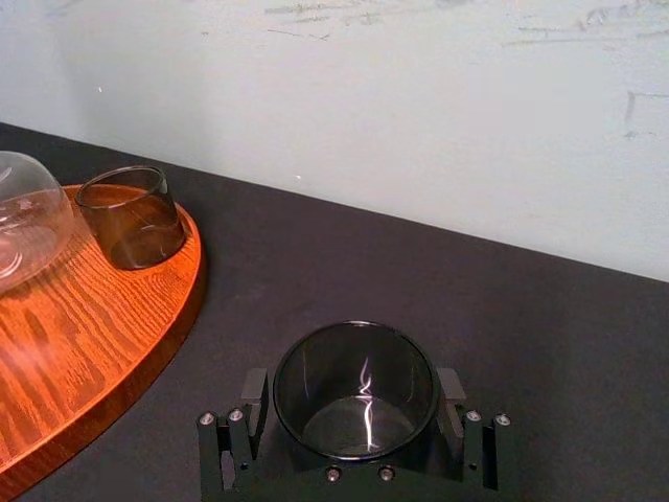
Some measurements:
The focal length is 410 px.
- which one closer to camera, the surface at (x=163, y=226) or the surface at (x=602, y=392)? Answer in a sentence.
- In this photo, of the surface at (x=163, y=226) and the surface at (x=602, y=392), the one closer to the camera is the surface at (x=602, y=392).
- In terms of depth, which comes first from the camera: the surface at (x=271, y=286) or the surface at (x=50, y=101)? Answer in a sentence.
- From the camera's viewpoint, the closer of the surface at (x=271, y=286) and the surface at (x=50, y=101) is the surface at (x=271, y=286).
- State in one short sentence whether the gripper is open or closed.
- The gripper's jaws are apart, with a dark glass between them.
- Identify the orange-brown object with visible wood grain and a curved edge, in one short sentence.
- It looks like a rounded wooden tray or board.
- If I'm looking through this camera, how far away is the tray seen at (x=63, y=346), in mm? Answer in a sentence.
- From the lens, the tray seen at (x=63, y=346) is about 271 mm away.
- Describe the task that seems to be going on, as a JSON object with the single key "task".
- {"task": "moving glassware with a gripper"}
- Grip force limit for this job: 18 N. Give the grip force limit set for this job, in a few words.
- 18 N
